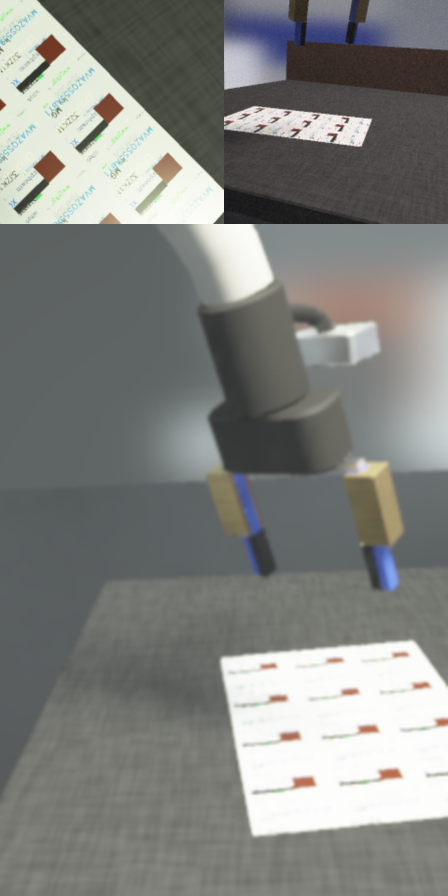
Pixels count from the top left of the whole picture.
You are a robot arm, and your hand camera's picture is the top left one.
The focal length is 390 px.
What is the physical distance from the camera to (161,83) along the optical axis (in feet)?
1.14

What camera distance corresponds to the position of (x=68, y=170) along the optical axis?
315 millimetres

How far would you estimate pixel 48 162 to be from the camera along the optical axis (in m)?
0.31

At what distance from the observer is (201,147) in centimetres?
34.7

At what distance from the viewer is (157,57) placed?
35.1cm

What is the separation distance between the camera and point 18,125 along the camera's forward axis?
1.020 feet

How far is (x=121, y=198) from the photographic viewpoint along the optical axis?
0.32m

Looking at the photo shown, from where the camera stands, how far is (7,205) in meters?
0.30
